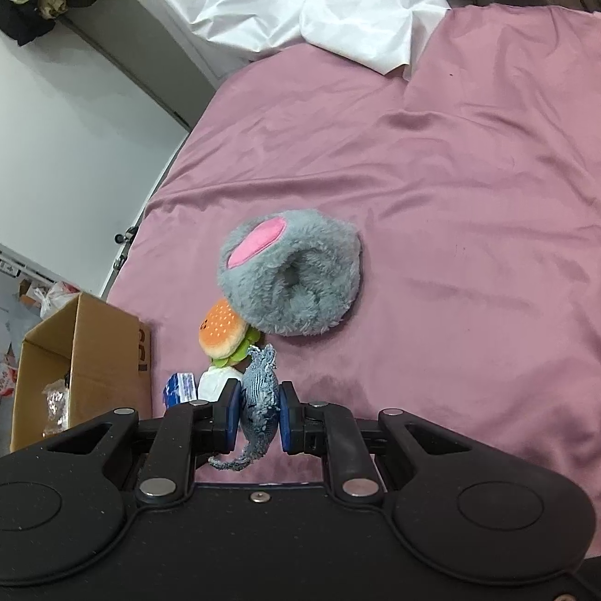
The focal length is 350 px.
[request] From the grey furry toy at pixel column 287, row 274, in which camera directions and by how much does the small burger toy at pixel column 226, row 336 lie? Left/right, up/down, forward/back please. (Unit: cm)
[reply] left 4.0 / down 4.0 / forward 4.3
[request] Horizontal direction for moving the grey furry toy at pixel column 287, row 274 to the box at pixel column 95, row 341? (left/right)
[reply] left
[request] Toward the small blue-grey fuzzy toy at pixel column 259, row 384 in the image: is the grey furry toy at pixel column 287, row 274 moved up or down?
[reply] down
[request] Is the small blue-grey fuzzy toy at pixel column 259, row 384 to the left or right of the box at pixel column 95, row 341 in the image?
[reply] right
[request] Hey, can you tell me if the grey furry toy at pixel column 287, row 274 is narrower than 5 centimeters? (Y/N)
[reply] N
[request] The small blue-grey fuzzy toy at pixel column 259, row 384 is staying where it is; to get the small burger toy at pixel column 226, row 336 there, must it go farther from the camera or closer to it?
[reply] closer
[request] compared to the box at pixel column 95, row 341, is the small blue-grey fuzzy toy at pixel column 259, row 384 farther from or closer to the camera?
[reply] closer
